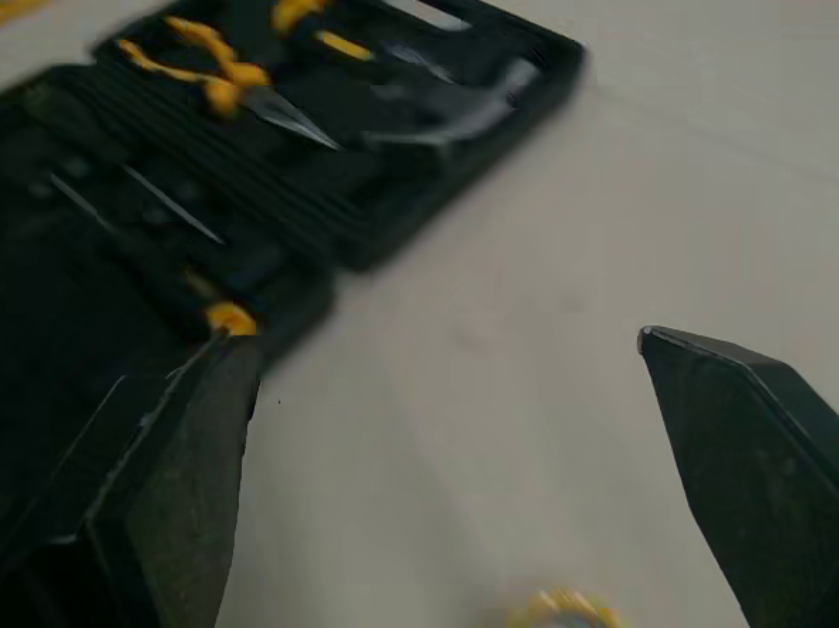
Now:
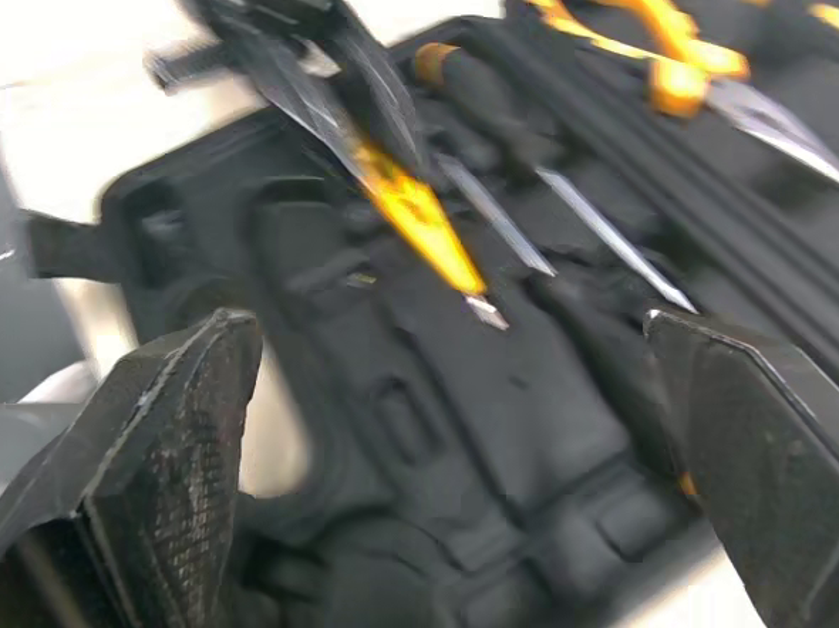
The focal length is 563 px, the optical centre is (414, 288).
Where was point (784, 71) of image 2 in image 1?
[303, 78]
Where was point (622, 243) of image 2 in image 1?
[177, 208]
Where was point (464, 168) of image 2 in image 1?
[64, 178]
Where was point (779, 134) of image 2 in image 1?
[286, 118]
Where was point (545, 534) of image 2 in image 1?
hidden
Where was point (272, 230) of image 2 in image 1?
out of view
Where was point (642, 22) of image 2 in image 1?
[207, 55]
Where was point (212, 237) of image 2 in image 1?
out of view
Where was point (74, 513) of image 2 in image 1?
on the gripper
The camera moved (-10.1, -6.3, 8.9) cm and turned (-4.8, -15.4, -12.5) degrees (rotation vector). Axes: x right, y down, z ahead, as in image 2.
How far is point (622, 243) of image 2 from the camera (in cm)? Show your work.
In image 1: (177, 208)
Lens distortion: small
Corrected for the turn = (177, 208) rotated by (4.8, 15.4, 12.5) degrees = (363, 135)
Disparity in x = 363 - 622 = -259 px
Pixels from centre = 363 - 414 = -51 px
Depth = (focal length * move right - pixels from centre * move ahead) / disparity = (563 * (-10.1) - (-51) * 8.9) / (-259) = (-5686.3 - (-453.9)) / (-259) = -5232.4 / (-259) = 20.2 cm
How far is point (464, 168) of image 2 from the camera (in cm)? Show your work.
In image 1: (64, 178)
Lens distortion: small
Corrected for the turn = (64, 178) rotated by (4.8, 15.4, 12.5) degrees = (274, 92)
Disparity in x = 274 - 464 = -190 px
Pixels from centre = 274 - 414 = -140 px
Depth = (focal length * move right - pixels from centre * move ahead) / disparity = (563 * (-10.1) - (-140) * 8.9) / (-190) = (-5686.3 - (-1246)) / (-190) = -4440.3 / (-190) = 23.4 cm
